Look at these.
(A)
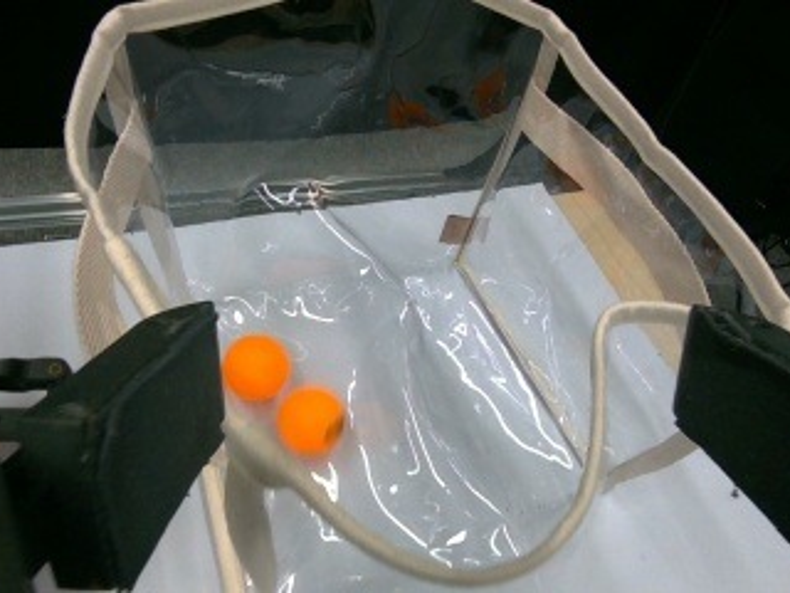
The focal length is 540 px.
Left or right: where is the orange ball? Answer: left
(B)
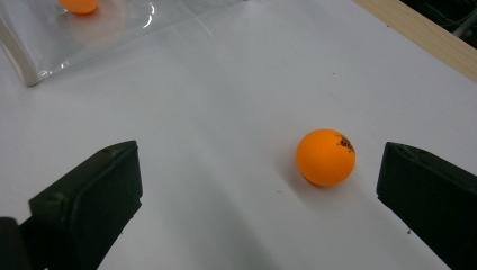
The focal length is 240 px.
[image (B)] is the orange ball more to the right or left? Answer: right
